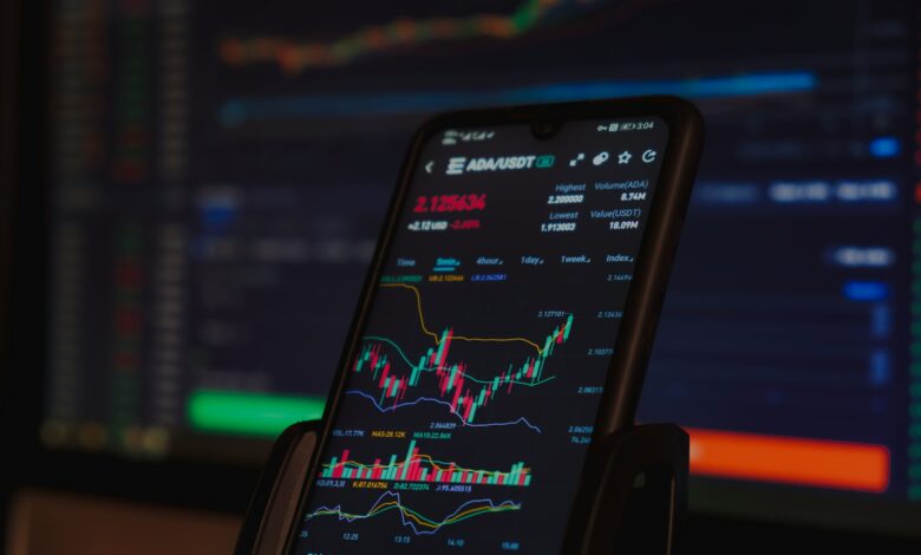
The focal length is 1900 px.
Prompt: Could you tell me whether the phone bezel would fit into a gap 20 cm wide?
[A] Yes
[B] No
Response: A

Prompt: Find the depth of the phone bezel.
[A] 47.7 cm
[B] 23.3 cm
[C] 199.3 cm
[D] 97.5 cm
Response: A

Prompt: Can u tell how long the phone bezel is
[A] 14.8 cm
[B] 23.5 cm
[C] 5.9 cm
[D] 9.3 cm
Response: A

